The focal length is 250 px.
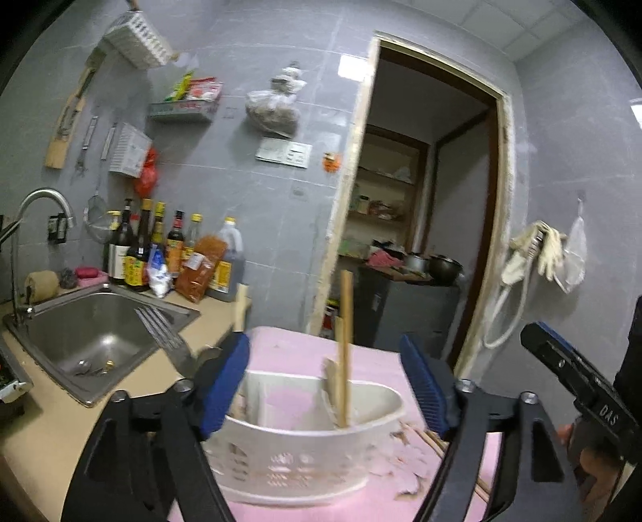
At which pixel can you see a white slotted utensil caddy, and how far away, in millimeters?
(305, 442), 139 millimeters

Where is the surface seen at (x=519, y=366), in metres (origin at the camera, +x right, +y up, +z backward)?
(0.797, -0.384, -0.701)

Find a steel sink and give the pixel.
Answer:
(92, 333)

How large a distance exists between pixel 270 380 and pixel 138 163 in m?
0.81

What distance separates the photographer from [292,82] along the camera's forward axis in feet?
2.08

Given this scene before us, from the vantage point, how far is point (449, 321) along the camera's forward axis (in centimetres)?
129.9

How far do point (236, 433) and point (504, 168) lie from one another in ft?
4.15

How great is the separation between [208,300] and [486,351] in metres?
1.13

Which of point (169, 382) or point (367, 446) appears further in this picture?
point (169, 382)

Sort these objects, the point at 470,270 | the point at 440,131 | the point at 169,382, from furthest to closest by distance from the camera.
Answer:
the point at 440,131
the point at 470,270
the point at 169,382

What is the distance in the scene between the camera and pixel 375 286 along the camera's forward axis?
137.3 cm

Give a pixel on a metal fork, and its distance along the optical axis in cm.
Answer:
[165,337], 15.9 cm

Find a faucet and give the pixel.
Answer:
(45, 192)

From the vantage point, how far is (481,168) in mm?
1207

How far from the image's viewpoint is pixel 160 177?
0.72 metres

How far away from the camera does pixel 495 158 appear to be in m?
0.87

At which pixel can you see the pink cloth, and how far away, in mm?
(289, 349), 489 mm

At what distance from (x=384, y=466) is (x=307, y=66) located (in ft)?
3.71

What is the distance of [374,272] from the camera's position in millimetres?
1426

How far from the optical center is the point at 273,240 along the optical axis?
31.04 inches

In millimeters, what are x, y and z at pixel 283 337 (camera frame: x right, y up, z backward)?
(-89, -150, -540)

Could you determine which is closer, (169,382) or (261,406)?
(261,406)
